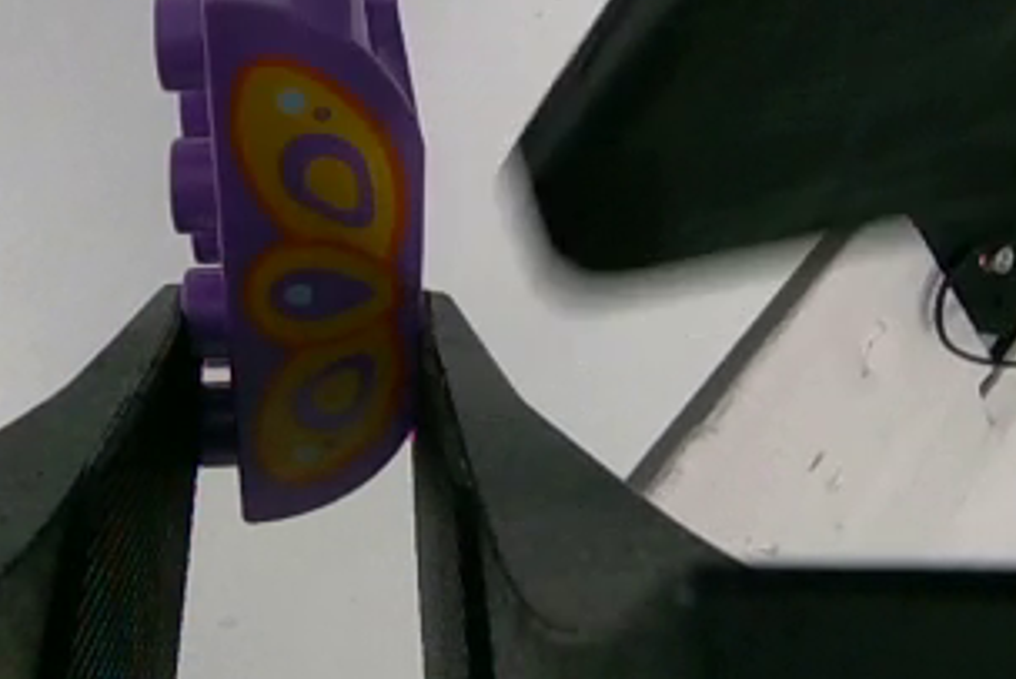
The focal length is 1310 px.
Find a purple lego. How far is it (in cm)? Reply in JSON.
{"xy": [279, 15], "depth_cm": 11.1}
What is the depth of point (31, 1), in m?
0.315
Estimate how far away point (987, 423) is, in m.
0.502
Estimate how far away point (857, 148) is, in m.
0.082
